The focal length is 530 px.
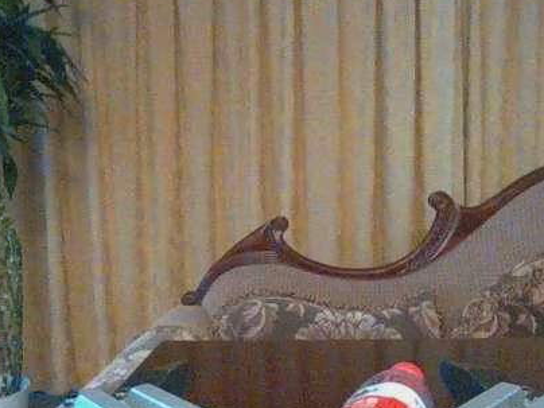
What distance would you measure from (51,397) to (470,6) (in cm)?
255.3

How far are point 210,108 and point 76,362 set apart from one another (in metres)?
1.332

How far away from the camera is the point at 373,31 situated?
2316 millimetres

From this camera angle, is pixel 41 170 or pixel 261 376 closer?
pixel 261 376

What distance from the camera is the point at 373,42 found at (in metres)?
2.316

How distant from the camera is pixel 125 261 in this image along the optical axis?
242.8 centimetres

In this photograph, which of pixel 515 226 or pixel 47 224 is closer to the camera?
pixel 515 226

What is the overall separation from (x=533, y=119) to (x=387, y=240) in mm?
835

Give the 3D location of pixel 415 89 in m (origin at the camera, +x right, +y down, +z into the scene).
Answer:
(0.613, -0.486, 2.286)

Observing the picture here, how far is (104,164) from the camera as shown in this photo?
240.4cm

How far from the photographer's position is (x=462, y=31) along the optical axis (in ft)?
7.517

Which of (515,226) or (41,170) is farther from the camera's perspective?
(41,170)

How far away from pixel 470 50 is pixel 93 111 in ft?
5.452

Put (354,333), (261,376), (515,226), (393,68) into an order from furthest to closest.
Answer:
(393,68)
(515,226)
(354,333)
(261,376)

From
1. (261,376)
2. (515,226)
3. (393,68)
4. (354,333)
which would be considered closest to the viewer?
(261,376)

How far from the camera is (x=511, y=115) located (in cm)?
233.3

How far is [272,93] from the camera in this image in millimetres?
2345

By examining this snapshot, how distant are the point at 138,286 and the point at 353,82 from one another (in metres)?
1.328

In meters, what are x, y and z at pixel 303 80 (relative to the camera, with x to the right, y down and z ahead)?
(0.138, -0.532, 2.336)

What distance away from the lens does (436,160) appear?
228.0 cm

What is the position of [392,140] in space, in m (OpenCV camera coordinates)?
(0.521, -0.271, 2.301)

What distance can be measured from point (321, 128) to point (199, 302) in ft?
3.162

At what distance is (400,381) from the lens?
0.371 m
